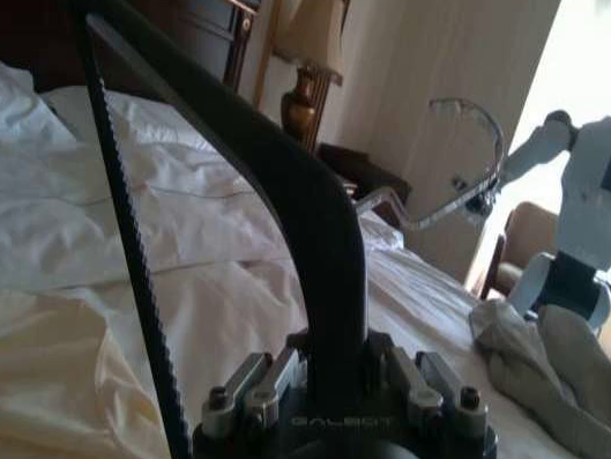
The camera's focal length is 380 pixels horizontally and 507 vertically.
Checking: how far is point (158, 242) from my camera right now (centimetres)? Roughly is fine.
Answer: 71 centimetres
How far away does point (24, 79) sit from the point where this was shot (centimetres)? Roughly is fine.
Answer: 124 centimetres
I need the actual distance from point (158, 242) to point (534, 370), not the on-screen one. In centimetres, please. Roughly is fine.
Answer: 80 centimetres
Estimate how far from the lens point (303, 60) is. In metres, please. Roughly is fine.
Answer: 2.10 metres
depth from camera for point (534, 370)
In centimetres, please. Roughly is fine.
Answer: 79 centimetres
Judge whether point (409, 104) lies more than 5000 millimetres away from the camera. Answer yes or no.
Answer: no
